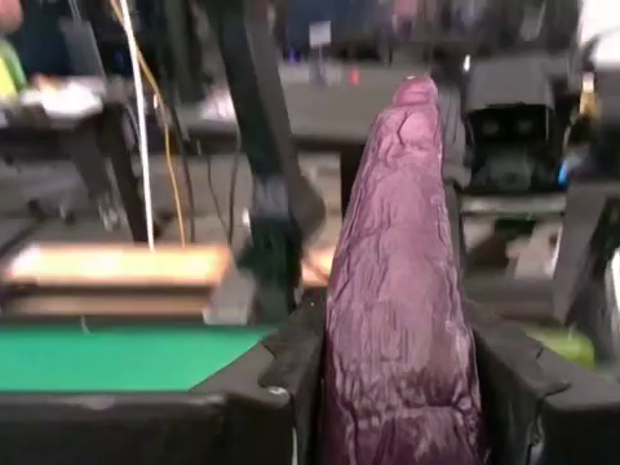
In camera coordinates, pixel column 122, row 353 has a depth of 46.6 cm.
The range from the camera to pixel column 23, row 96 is 187.1 cm.
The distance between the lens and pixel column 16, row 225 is 235.1 cm.
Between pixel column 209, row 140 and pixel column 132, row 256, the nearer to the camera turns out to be pixel column 132, row 256.
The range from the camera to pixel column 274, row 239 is 42.8 cm.
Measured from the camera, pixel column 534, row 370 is 6.2 cm away.
